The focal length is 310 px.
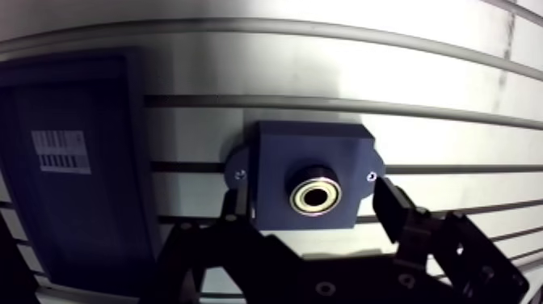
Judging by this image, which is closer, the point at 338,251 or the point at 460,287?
the point at 460,287

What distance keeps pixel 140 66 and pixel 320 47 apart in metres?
0.115

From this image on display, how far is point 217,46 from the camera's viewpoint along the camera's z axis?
0.182 metres

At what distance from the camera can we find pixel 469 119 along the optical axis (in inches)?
8.54

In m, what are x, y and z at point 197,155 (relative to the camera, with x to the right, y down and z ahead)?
(-0.044, 0.000, 0.216)

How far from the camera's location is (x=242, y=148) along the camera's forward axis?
209 millimetres

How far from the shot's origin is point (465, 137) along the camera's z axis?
0.724ft

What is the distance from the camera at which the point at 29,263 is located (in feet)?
0.876

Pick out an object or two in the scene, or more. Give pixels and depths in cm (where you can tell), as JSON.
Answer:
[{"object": "dark blue housing", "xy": [307, 162], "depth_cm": 19.5}, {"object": "silver ring bearing", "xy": [315, 196]}]

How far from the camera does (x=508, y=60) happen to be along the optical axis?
0.619 ft

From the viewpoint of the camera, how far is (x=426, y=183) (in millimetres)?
240

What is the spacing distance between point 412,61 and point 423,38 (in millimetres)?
19

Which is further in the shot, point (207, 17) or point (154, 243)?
point (154, 243)

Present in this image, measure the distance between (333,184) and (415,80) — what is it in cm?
9.7

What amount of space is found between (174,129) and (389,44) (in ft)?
0.517

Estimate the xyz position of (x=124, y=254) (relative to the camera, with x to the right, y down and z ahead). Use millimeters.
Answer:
(-122, 89, 250)

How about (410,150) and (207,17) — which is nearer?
(207,17)

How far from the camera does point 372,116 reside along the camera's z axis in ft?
0.686
